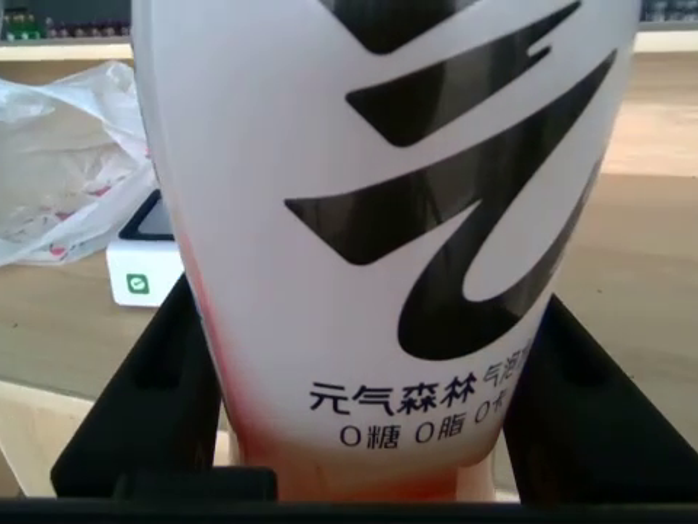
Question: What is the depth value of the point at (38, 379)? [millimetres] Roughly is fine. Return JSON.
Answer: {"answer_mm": 323}

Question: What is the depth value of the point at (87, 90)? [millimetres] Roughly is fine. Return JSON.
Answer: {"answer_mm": 501}

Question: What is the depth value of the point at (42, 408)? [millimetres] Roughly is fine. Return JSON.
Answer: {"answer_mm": 316}

